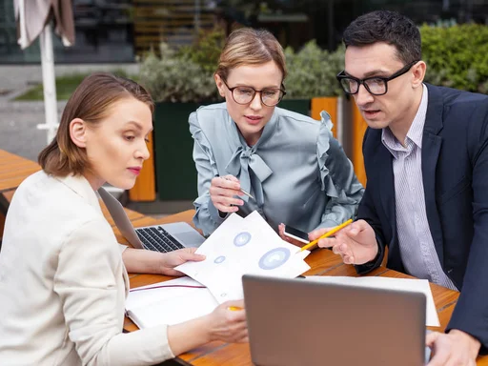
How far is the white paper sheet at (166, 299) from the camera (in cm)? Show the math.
Opposite edges: (126, 314), (211, 294)
Actual size ≈ 26.8 cm
Apparent size = √((211 - 126)² + (314 - 294)²) = 87 px
Focal length ≈ 640 px
Distance from the camera = focal length × actual size / apparent size = 640 × 26.8 / 87 = 197.1 cm
